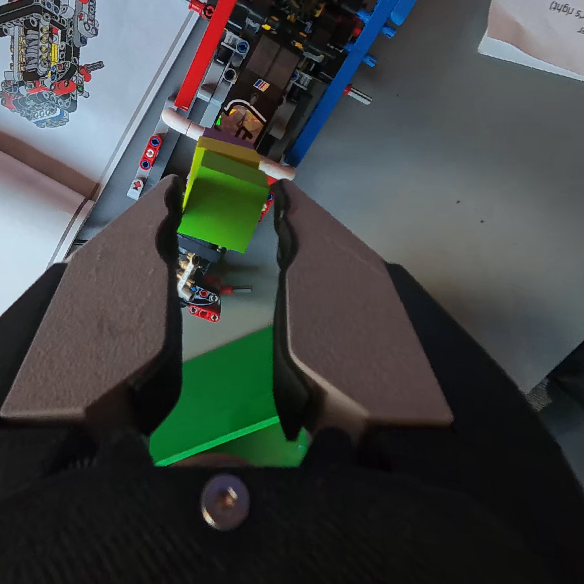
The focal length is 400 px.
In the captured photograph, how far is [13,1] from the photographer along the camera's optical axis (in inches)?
7.39

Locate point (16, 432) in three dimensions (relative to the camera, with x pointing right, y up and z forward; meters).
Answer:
(-0.042, -0.021, 0.060)

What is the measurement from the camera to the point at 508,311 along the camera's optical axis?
35.7cm

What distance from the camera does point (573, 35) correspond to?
25.1 cm

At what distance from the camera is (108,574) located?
48mm

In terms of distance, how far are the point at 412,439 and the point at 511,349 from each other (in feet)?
1.138

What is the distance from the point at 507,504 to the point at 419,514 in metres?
0.015

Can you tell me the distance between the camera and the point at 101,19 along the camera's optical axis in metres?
0.201

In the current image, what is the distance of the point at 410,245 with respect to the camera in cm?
31.5

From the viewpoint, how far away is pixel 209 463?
37.2cm

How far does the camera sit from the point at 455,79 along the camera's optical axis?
0.256m

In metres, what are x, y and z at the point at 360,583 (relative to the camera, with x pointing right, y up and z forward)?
(0.006, -0.030, 0.051)

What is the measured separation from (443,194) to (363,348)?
0.250 meters

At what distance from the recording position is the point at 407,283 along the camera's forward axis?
95mm

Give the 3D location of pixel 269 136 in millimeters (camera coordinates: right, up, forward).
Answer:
(-15, 100, 245)
